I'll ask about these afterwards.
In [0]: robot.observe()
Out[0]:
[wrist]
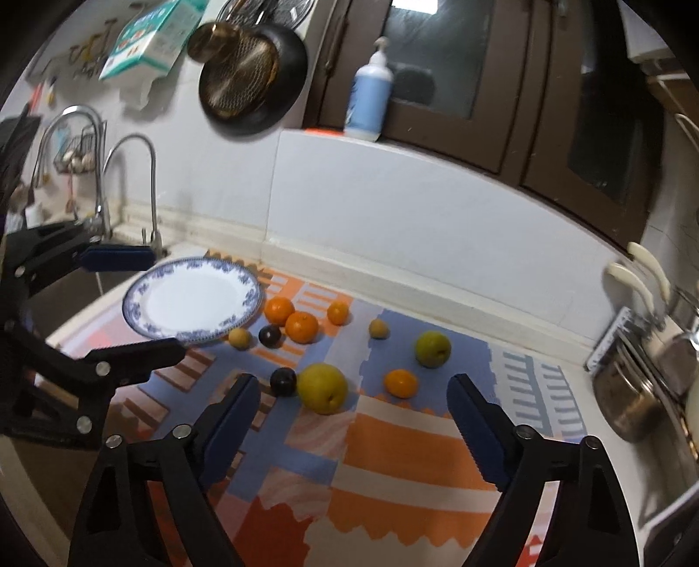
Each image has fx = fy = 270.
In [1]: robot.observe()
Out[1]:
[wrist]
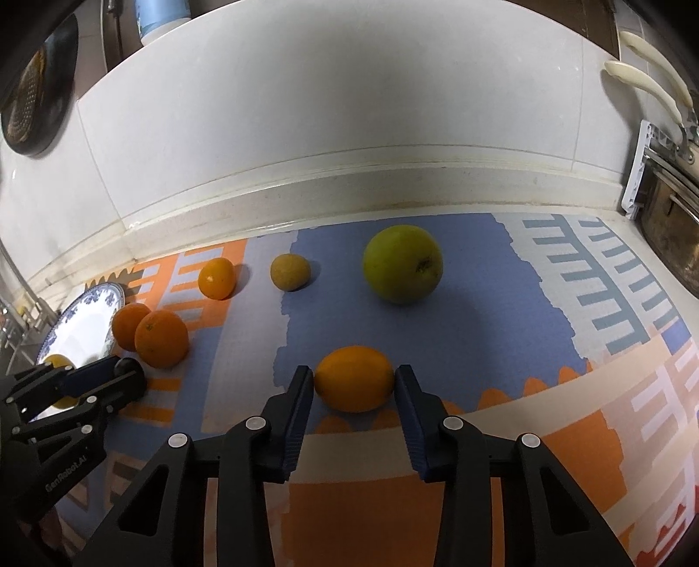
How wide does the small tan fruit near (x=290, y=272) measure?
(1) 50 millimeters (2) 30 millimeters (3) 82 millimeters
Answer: (2)
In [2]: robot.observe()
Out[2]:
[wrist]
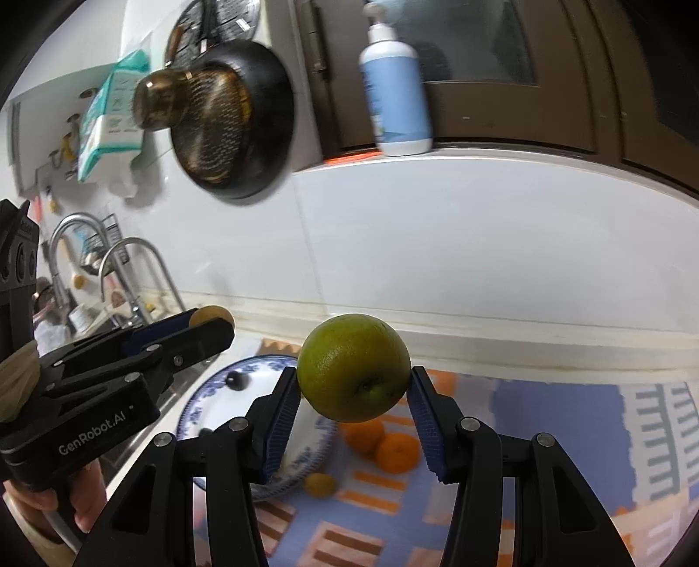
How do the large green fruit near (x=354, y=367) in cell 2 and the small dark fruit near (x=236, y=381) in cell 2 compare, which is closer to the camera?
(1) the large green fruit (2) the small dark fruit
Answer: (1)
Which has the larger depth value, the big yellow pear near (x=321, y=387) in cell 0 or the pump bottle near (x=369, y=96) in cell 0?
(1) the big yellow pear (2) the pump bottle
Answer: (2)
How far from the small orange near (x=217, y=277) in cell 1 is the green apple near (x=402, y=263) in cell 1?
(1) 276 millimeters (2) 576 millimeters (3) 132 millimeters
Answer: (3)
